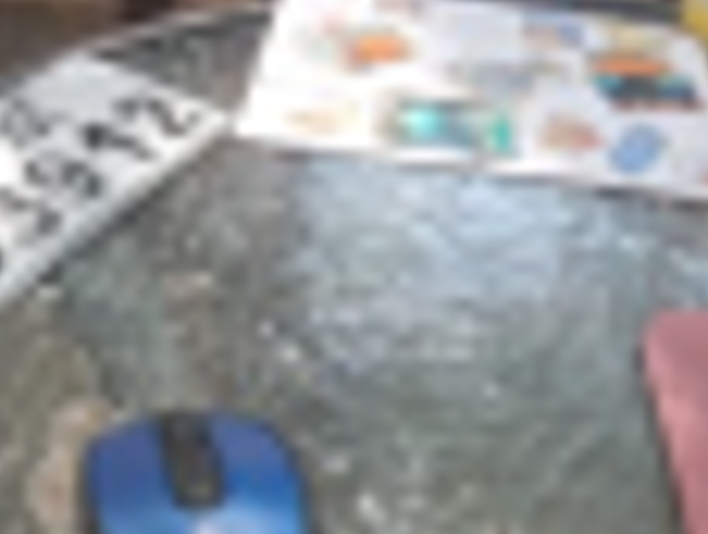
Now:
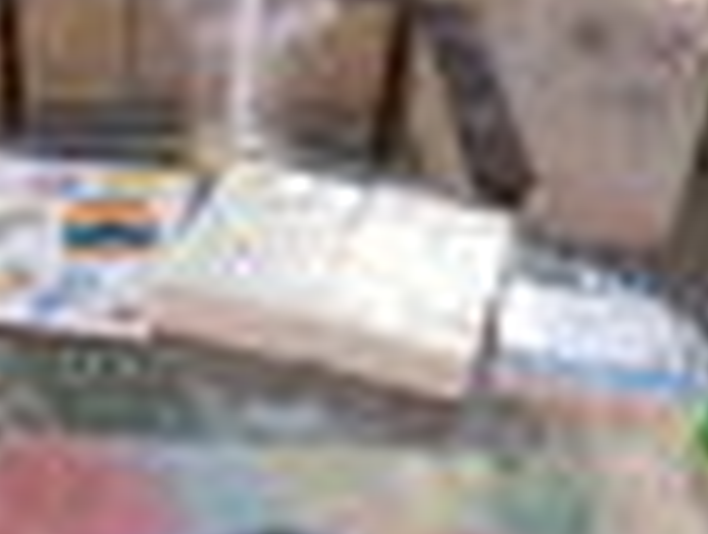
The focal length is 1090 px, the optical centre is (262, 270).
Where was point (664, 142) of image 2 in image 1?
out of view
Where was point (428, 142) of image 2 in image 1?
hidden
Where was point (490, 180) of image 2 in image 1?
out of view
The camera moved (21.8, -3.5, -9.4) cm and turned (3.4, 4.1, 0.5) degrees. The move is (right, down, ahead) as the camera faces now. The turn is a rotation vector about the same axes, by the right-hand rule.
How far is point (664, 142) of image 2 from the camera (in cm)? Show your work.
Same point in image 1: out of view, so can't triangulate
Depth ~ 181.8 cm
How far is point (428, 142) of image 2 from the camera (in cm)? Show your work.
Same point in image 1: hidden, so can't triangulate
Depth ~ 197.2 cm
